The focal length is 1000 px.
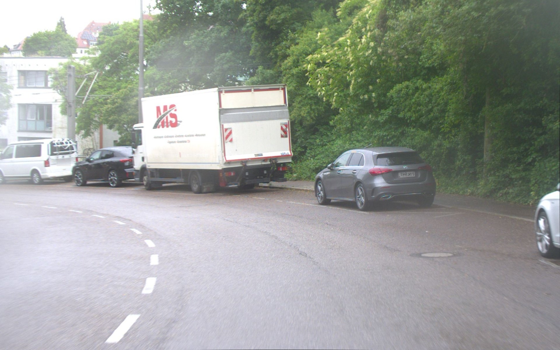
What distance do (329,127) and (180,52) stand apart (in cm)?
2426

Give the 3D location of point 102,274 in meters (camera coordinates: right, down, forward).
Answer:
(-2.26, 1.32, 12.87)

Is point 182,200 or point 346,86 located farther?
point 346,86

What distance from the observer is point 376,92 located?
3063 cm

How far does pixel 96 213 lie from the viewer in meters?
26.7

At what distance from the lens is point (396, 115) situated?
1173 inches

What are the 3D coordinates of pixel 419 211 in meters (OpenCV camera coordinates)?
(3.16, 0.89, 22.37)

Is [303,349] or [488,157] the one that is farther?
[488,157]

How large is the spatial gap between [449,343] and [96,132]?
2464 inches

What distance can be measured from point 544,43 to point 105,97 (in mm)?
49168

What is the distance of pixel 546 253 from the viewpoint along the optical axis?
13900mm

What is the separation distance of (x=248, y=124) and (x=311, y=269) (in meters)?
19.1

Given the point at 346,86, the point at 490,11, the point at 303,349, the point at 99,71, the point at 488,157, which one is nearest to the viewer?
the point at 303,349

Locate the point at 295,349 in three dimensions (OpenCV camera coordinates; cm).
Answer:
(13, 137, 772)

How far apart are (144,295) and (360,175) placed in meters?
13.5

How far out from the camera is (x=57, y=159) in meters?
44.3

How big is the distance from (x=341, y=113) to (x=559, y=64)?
16.4 metres

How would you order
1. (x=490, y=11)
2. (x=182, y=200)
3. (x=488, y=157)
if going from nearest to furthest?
(x=490, y=11)
(x=488, y=157)
(x=182, y=200)

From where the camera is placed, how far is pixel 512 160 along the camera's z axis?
25.3m

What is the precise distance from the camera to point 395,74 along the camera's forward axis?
32.1m

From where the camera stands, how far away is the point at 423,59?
29.6 meters

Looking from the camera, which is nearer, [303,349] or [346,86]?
[303,349]

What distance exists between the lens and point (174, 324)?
8.93 metres
